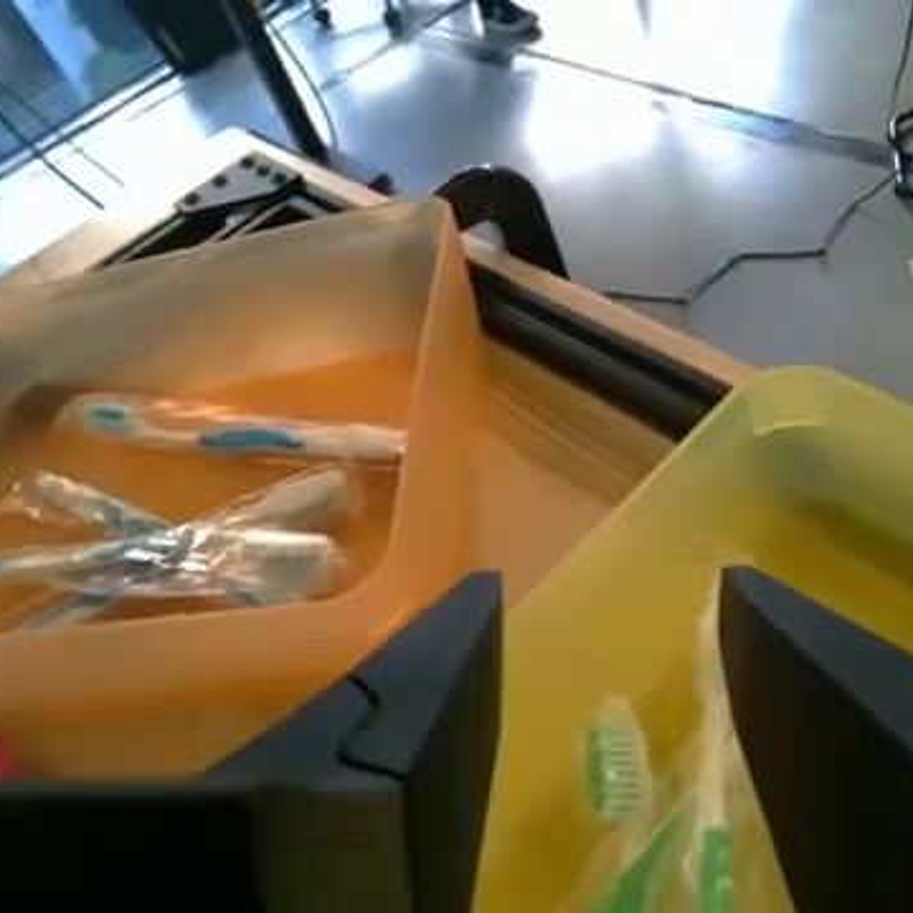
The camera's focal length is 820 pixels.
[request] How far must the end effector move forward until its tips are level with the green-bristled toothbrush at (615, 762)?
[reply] Roughly 0.076 meters
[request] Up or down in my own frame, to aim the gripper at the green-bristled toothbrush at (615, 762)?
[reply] Down
